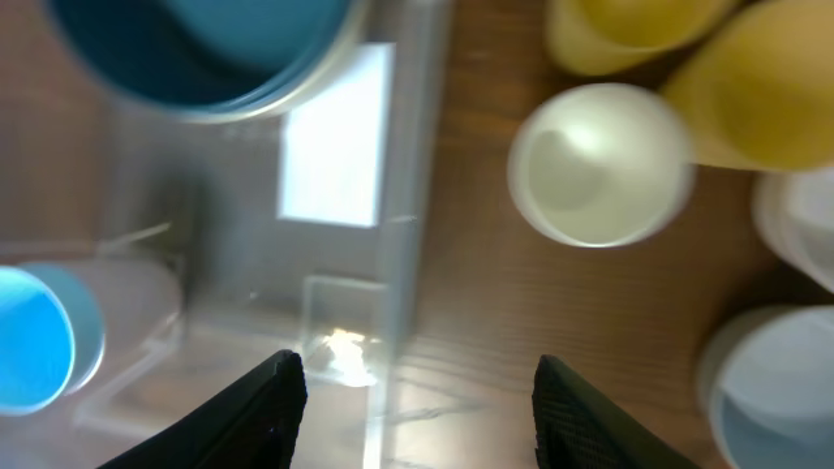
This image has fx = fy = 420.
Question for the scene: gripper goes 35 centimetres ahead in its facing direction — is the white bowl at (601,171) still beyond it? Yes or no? No
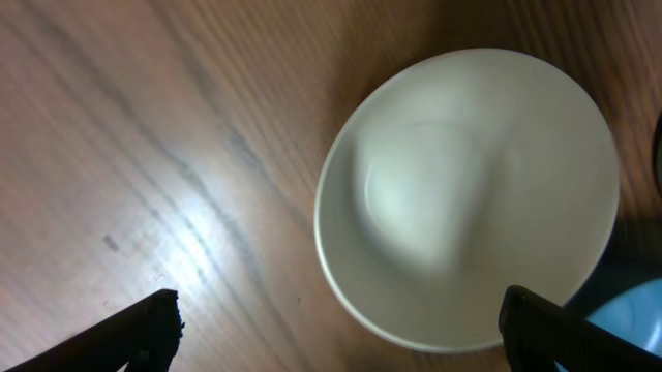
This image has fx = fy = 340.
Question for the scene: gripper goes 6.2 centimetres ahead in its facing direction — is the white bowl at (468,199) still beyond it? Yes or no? Yes
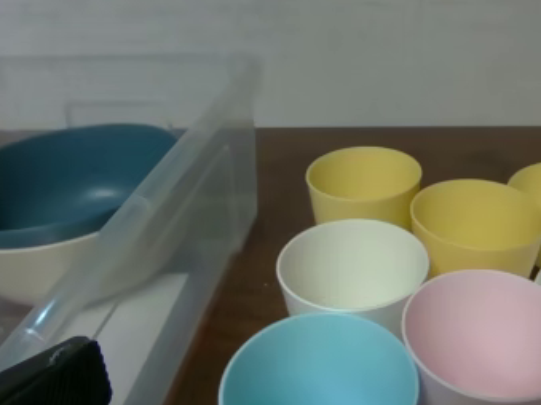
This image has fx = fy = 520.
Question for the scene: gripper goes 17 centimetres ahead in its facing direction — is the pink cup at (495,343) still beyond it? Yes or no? No
